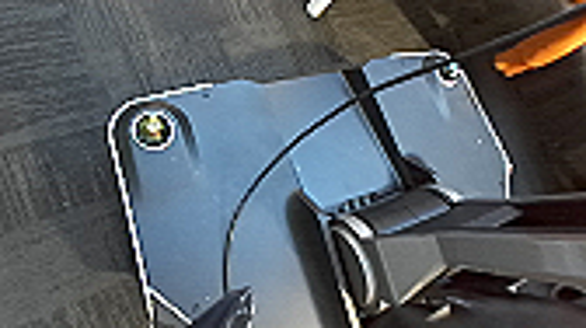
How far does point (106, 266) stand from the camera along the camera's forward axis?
621 millimetres

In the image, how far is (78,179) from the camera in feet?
2.074

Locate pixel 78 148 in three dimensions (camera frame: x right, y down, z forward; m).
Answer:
(-0.433, -0.050, 0.642)

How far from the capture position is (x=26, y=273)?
22.88 inches

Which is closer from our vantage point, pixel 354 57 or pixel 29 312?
pixel 29 312

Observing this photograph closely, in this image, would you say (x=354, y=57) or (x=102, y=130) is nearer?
(x=102, y=130)

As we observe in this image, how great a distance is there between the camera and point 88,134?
0.653 meters

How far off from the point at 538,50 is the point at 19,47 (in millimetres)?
1125

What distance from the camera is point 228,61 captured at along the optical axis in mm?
787

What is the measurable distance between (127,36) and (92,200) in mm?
379

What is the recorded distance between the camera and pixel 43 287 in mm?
587

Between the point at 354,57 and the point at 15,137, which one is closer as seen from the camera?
the point at 15,137

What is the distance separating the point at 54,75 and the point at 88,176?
222mm

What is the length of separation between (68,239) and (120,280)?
0.426 feet

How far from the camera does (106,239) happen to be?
2.059 feet

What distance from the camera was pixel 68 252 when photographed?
0.608 meters

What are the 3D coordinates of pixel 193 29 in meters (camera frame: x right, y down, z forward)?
(-0.236, -0.354, 0.773)

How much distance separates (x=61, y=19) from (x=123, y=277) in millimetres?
556

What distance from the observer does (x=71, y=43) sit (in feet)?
2.181

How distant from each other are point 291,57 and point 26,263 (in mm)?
740

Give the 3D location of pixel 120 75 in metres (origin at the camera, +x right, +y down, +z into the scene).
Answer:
(-0.376, -0.218, 0.696)
